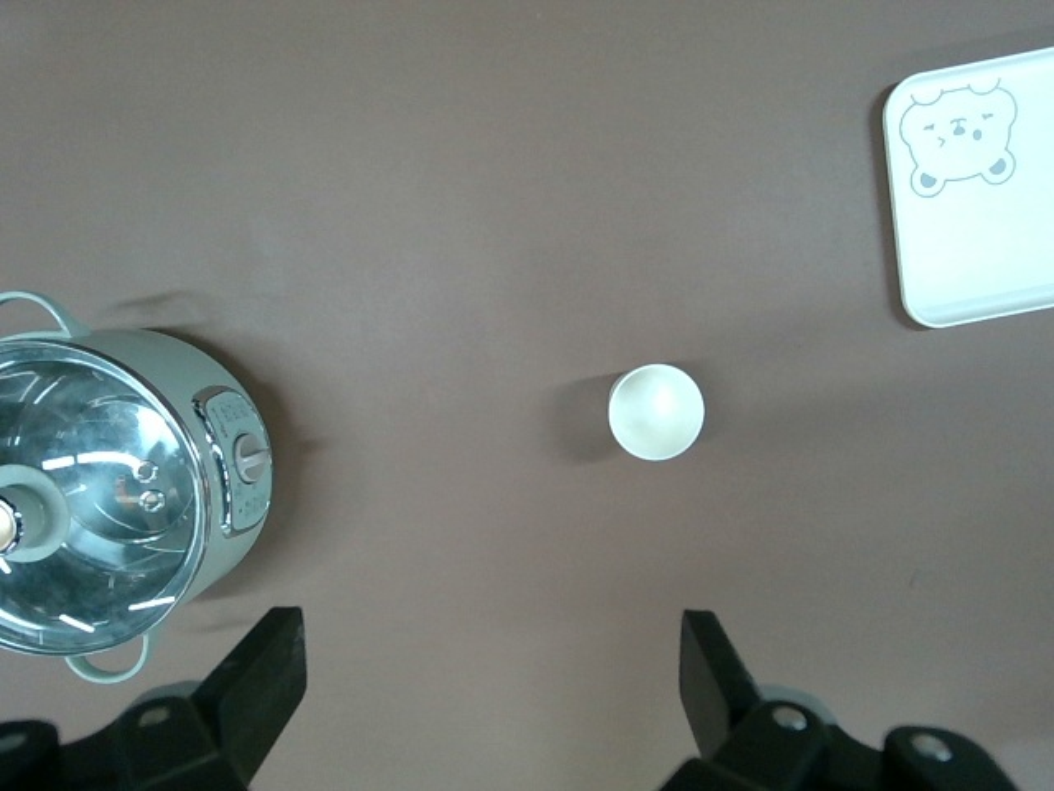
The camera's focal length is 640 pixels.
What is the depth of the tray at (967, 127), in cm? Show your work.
True size ≈ 22.1 cm
Opposite edges: (969, 65), (969, 320)
Size in pixels = 320 − 65 = 255 px
Depth = focal length × true size ÷ size in pixels = 640 × 22.1 ÷ 255 = 55.5 cm
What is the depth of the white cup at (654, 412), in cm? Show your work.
True size ≈ 7.6 cm
Opposite edges: (608, 412), (704, 412)
Size in pixels = 704 − 608 = 96 px
Depth = focal length × true size ÷ size in pixels = 640 × 7.6 ÷ 96 = 50.7 cm
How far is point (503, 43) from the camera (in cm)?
55.4
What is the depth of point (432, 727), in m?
0.637
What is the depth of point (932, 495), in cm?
60.6
